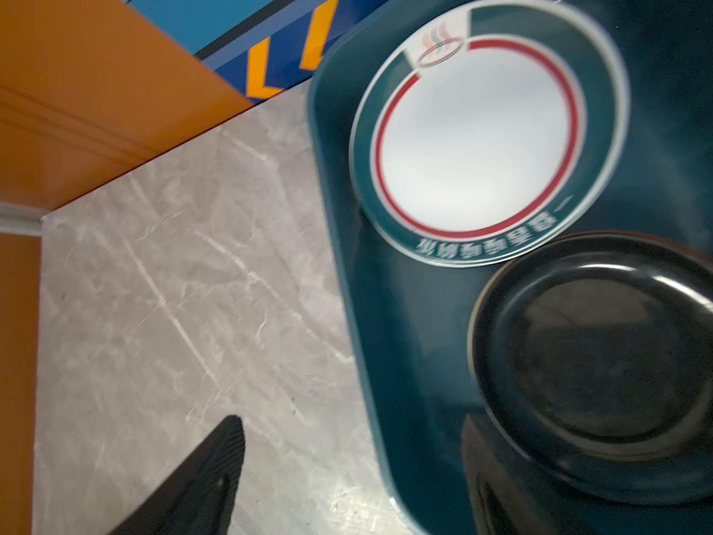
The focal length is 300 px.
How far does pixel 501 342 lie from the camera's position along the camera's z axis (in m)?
0.214

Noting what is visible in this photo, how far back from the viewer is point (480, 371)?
0.708ft

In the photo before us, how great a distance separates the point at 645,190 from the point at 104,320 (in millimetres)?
683

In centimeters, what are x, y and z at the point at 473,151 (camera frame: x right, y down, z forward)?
(9.0, -8.3, 23.0)

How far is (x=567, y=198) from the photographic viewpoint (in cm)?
19.0

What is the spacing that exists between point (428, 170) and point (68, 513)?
73.5 cm

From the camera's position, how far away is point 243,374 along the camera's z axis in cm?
35.4

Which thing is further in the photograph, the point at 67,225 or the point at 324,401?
the point at 67,225

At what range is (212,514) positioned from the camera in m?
0.080

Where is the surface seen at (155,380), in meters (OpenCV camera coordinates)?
(-0.282, 0.147, 0.420)

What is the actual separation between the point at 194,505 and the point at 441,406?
221 mm

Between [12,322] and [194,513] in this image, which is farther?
[12,322]

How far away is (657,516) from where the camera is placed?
17.0cm

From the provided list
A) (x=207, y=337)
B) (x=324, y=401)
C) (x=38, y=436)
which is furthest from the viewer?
(x=38, y=436)

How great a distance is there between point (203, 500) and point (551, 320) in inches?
8.49

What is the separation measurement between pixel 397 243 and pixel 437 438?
15.2cm

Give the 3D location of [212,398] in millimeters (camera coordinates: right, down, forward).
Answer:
(-178, 151, 371)

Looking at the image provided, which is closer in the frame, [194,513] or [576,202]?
[194,513]

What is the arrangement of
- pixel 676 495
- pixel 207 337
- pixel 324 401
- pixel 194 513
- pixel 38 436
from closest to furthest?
pixel 194 513
pixel 676 495
pixel 324 401
pixel 207 337
pixel 38 436

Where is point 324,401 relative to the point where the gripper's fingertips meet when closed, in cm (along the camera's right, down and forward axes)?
(-3.2, 7.7, 21.1)

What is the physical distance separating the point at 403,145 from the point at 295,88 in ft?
0.586

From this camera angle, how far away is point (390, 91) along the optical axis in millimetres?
254

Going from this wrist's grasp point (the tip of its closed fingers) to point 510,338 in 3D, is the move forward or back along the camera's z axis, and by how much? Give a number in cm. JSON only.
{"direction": "forward", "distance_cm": 11.6}

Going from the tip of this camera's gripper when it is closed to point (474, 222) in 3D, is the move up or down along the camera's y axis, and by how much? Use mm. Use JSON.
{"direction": "up", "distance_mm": 80}

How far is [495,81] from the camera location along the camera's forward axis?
22.4 centimetres

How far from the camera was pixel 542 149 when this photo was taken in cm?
20.6

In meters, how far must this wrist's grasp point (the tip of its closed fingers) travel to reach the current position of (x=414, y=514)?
0.143
